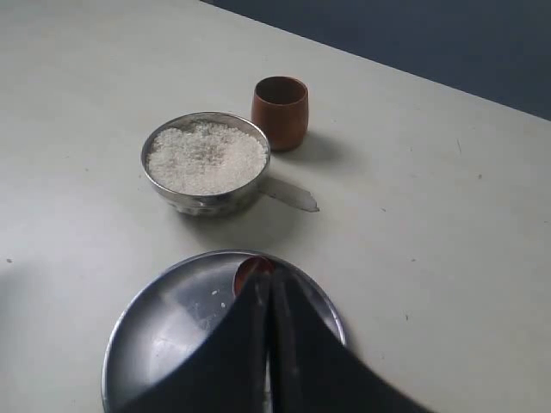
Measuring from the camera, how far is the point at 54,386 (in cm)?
34.9

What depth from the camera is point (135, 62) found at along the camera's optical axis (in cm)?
70.3

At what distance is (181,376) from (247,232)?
0.395 metres

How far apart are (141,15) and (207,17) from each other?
0.127 m

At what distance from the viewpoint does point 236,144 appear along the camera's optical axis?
1.617 feet

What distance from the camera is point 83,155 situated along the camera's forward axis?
0.544m

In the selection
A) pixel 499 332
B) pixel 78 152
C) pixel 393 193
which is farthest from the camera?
pixel 78 152

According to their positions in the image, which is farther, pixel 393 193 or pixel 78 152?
pixel 78 152

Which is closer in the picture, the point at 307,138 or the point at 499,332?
the point at 499,332

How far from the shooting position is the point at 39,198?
0.491m

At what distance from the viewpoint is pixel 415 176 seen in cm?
53.1

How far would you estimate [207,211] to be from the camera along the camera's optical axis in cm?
43.3

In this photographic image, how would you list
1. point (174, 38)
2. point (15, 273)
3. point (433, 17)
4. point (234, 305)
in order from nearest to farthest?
point (234, 305) → point (15, 273) → point (174, 38) → point (433, 17)

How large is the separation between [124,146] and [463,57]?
692 mm

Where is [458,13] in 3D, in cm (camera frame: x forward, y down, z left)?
(82.4, -33.8, -35.3)

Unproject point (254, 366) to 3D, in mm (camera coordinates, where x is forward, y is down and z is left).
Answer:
(72, 30, 3)

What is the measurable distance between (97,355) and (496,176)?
1.595ft

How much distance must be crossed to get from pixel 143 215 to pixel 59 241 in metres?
0.087

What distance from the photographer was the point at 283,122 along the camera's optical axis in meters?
0.513

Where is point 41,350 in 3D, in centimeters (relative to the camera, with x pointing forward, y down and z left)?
(36.9, 14.0, 20.1)

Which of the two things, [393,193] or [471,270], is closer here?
[471,270]

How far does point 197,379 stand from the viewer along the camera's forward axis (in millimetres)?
67

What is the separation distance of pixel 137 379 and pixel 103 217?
19.4 centimetres
